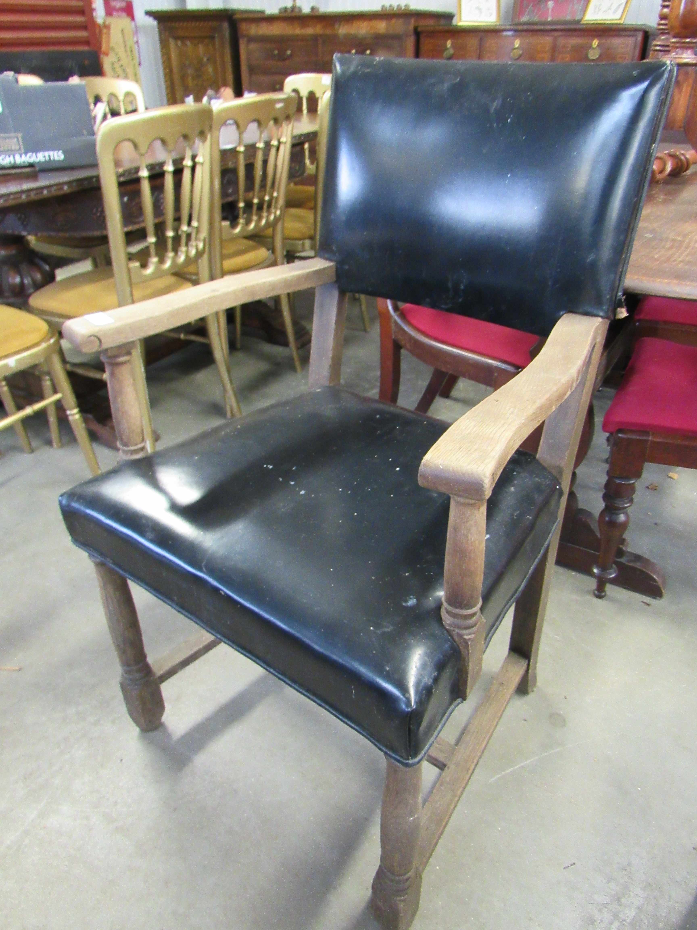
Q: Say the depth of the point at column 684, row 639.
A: 156 centimetres
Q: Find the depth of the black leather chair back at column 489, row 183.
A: 123 centimetres
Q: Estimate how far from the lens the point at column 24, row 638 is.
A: 158 centimetres
